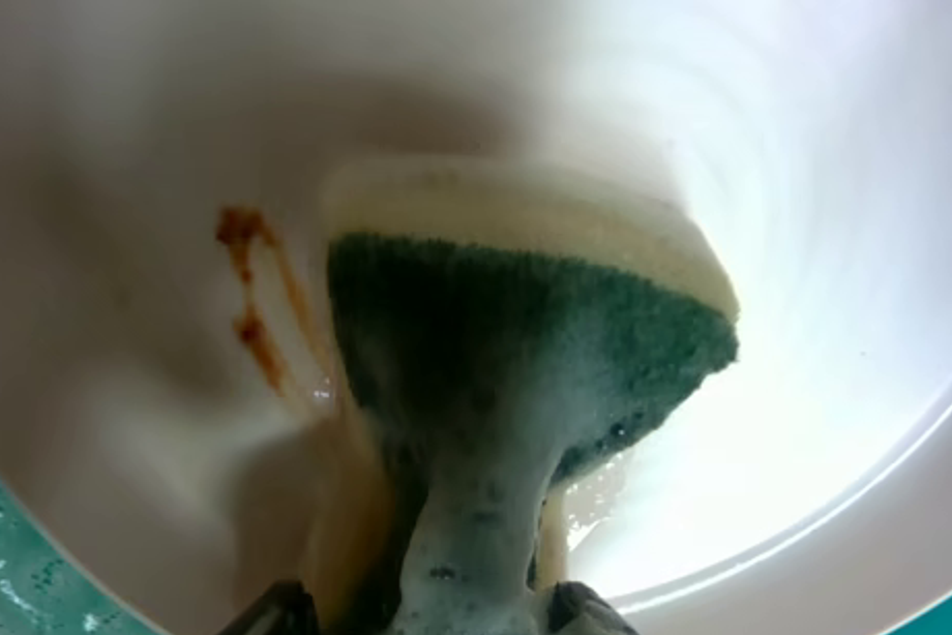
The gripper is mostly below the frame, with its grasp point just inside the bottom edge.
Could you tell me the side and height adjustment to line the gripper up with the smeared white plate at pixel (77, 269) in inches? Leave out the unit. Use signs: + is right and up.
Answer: (-2.1, 1.6)
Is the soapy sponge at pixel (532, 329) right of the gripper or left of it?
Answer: right
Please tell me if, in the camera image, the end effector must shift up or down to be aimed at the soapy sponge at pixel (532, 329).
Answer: up
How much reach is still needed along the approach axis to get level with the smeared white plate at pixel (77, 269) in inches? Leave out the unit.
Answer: 1.1
